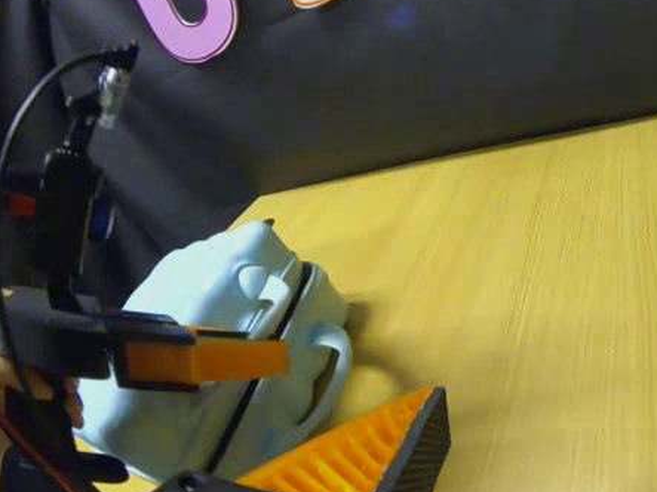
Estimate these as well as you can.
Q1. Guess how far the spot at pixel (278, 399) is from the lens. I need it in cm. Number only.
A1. 41

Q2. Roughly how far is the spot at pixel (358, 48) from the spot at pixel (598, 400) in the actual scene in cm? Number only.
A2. 63

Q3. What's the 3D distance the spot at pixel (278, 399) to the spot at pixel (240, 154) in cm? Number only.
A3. 65

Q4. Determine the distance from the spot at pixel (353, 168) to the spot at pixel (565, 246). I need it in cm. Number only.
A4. 48

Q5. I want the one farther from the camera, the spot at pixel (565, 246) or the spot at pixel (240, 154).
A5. spot at pixel (240, 154)

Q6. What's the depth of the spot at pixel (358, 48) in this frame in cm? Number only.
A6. 68

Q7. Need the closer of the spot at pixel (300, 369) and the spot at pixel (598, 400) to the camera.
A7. spot at pixel (598, 400)

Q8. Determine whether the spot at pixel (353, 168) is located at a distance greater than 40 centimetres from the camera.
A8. yes

